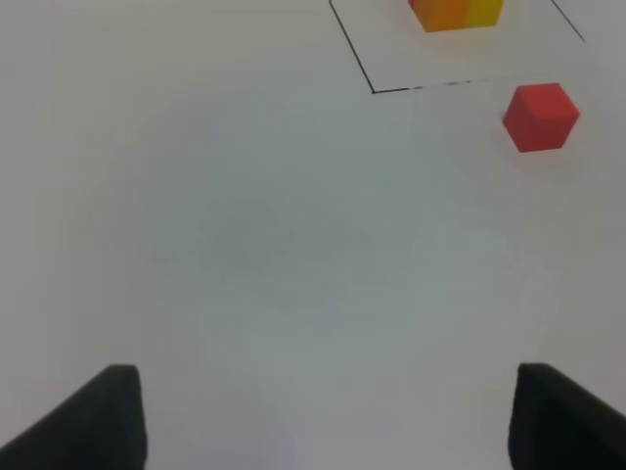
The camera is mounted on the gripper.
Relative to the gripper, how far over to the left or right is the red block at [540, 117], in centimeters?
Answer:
17.6 centimeters to the right
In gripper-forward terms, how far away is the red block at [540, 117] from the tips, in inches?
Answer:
14.8 inches
